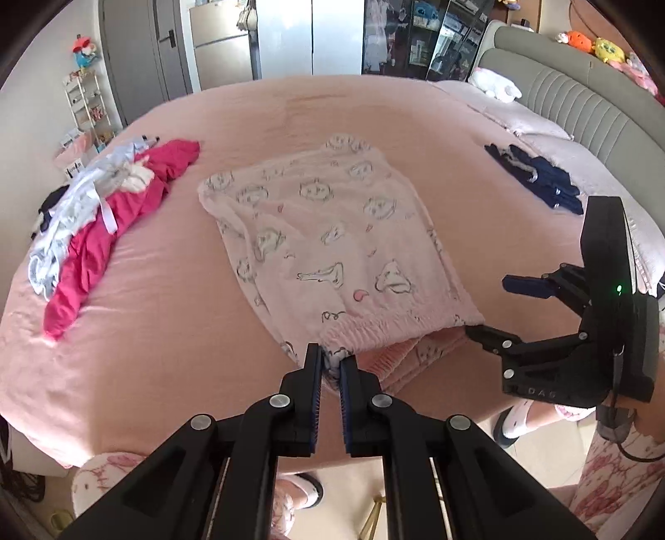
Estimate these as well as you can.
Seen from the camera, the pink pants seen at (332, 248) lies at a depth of 24 cm.
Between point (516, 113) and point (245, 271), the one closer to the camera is point (245, 271).
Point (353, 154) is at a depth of 36 cm.
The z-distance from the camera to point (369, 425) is 7 cm.
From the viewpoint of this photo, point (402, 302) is 20 cm away.
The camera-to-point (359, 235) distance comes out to 26 cm.
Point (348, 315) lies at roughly 20 cm from the camera.
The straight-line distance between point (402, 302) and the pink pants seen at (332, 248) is 9 cm.
